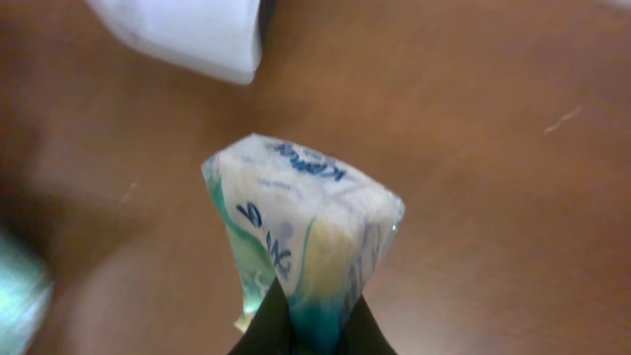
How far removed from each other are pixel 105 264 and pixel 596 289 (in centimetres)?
33.2

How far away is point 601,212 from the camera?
22.6 cm

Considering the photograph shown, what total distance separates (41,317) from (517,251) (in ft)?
1.020

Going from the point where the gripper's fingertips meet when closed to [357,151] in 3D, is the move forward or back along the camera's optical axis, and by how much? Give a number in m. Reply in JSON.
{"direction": "forward", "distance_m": 0.119}

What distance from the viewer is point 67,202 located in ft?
0.651

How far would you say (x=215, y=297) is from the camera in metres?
0.203

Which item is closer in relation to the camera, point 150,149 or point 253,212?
point 253,212

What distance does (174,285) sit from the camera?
201 mm

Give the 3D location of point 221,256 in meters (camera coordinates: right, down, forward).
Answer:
(-0.059, 0.051, 0.204)

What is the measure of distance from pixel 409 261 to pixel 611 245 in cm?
14.9

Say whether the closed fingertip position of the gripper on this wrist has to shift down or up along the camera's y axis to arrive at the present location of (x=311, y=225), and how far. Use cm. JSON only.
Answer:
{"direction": "up", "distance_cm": 2.5}

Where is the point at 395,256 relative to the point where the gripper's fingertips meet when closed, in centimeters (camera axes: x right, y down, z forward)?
(5.6, 1.9, 11.9)

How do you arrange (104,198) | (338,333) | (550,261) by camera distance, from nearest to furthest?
1. (338,333)
2. (104,198)
3. (550,261)

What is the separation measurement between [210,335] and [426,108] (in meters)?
0.206

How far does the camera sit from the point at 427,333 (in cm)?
21.3

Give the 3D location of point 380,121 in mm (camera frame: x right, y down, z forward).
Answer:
(45, -37, 216)

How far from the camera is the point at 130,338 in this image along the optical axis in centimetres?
19.8

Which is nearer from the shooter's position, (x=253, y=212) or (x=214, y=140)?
(x=253, y=212)

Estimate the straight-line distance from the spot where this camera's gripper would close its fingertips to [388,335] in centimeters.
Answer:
14.5

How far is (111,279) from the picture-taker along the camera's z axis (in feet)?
0.651

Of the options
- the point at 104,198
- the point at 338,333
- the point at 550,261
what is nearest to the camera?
the point at 338,333

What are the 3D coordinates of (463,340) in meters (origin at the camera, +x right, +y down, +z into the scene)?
(0.102, 0.111, 0.214)

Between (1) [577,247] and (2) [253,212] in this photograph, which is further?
(1) [577,247]

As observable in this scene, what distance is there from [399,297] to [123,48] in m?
0.243

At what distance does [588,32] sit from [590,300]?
19.3 cm

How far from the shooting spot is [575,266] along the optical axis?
0.223 m

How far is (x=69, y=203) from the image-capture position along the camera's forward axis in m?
0.198
